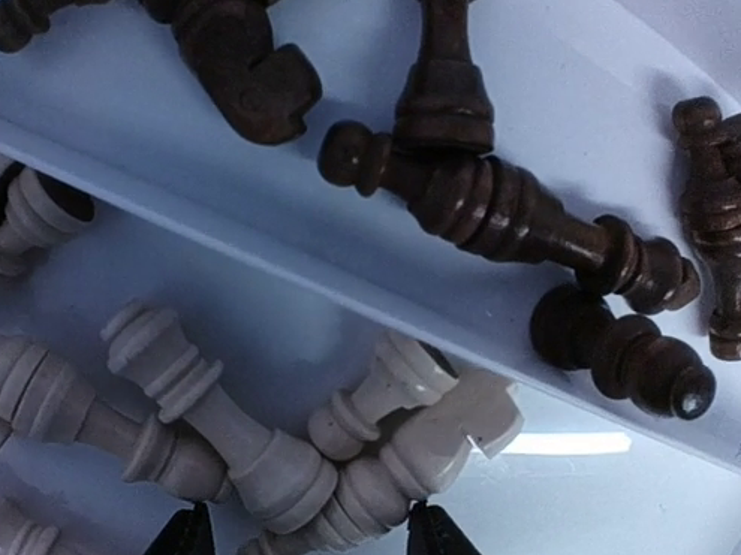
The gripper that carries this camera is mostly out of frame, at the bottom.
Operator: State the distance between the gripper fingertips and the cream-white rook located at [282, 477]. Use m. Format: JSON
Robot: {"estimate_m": 0.017}
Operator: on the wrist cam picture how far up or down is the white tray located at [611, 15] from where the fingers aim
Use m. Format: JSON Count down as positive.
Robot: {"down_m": -0.096}
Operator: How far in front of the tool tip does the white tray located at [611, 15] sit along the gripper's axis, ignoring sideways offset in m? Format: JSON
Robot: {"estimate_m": 0.042}
